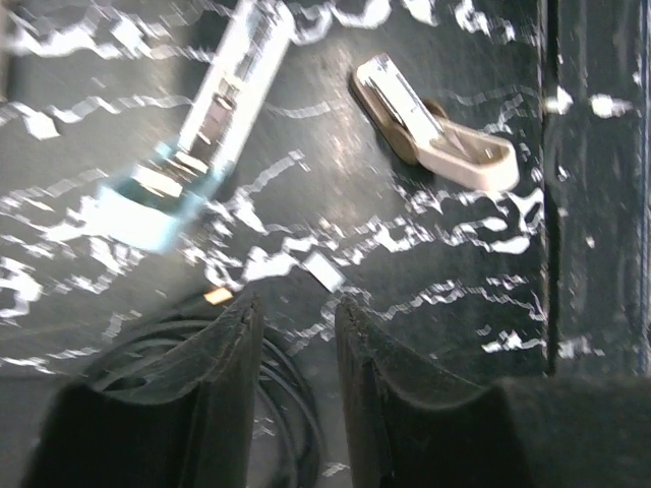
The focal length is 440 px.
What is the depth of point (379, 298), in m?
0.272
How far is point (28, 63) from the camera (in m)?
0.232
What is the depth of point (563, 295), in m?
0.294
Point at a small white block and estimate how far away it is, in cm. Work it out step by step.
Location: (316, 263)
Endpoints: (309, 256), (339, 286)
Apparent size = √((339 − 309)² + (286 − 256)²) = 42 px
Physical size ≈ 2.5 cm
Distance = focal length × physical size ÷ apparent size = 440 × 2.5 ÷ 42 = 26.2 cm
